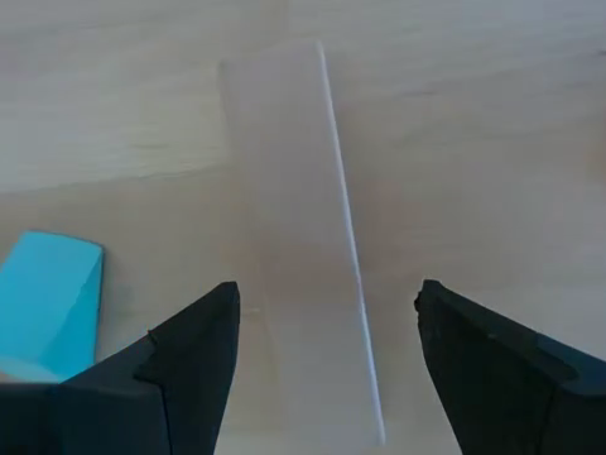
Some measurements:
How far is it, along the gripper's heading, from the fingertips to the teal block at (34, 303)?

2.0 cm.

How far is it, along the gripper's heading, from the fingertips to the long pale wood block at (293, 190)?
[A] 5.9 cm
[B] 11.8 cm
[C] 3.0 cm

[C]

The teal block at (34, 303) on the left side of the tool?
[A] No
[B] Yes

[B]

